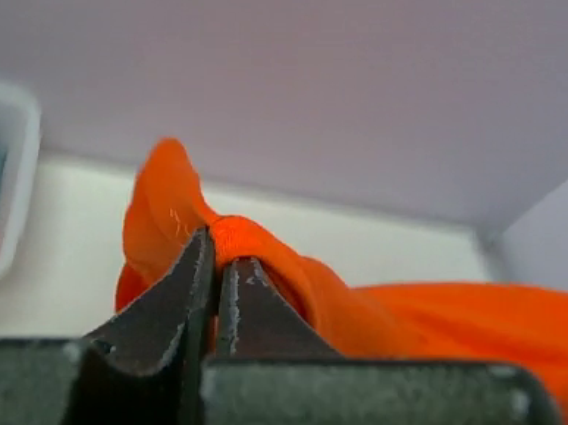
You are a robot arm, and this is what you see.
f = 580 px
The distance from the camera to the spot at (360, 60) comes out to 69.4 cm.
The distance from the camera to the spot at (229, 110) comes out to 73.8 cm.
The distance from the camera to the spot at (100, 239) comes out to 73.6 cm.
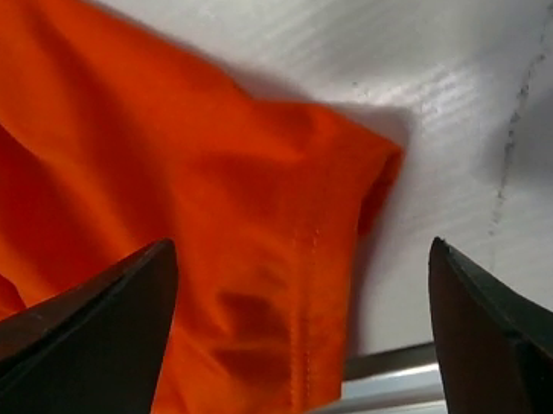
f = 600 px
The distance from the camera to the spot at (28, 366) comes out to 8.0 cm.
The distance from the camera to the spot at (355, 218) comes out to 17.7 cm.
The distance from the camera to the spot at (540, 213) comes out to 15.7 cm.
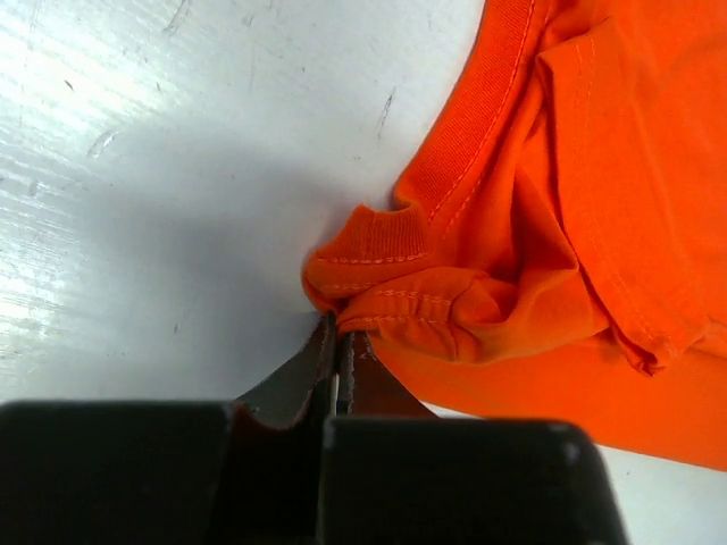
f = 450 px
The distance from the camera to the spot at (98, 198) comes out to 11.5 cm.
The distance from the camera to the spot at (635, 204) comes out to 19.9 cm.
The distance from the camera to the spot at (542, 102) comes out to 16.2 cm.
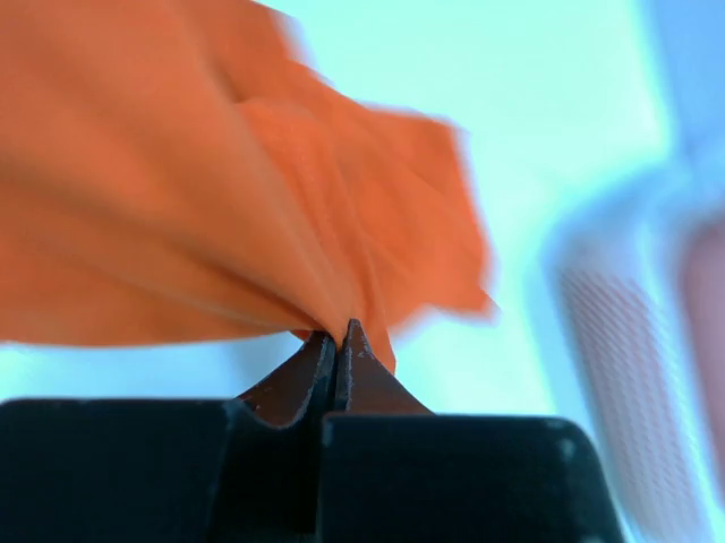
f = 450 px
The distance from the camera to the spot at (316, 105) comes out to 26.3 cm.
The distance from the camera to the spot at (509, 381) comes out to 34.7 cm.
The distance from the camera to the spot at (429, 496) comes out to 3.0 cm.
